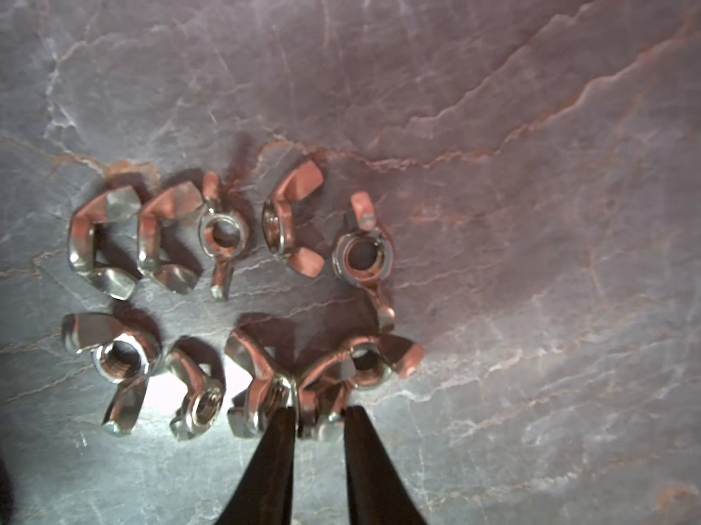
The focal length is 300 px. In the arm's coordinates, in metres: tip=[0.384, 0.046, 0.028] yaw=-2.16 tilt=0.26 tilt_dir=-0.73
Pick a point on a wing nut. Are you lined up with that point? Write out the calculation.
Wing nut: pixel (355, 363)
Going straight down, the gripper lands at: (316, 406)
Offset right in the picture ≈ 0.014 m
Offset up in the picture ≈ 0.013 m
Picture right, in the arm's axes = (cos(yaw), sin(yaw)) = (cos(-2.16), sin(-2.16)) = (-0.556, -0.831)
Picture up, in the arm's axes = (-sin(yaw), cos(yaw)) = (0.831, -0.556)
Move = offset right × picture right + offset up × picture up = 0.014 × (-0.556, -0.831) + 0.013 × (0.831, -0.556) = (0.003, -0.019) m
New position = tip + move = (0.384, 0.046) + (0.003, -0.019) = (0.387, 0.027) m
Length of the move = √(0.003² + (-0.019)²) = 0.019 m
Lined up (within 0.02 m)? 0.019 < 0.02, so yes
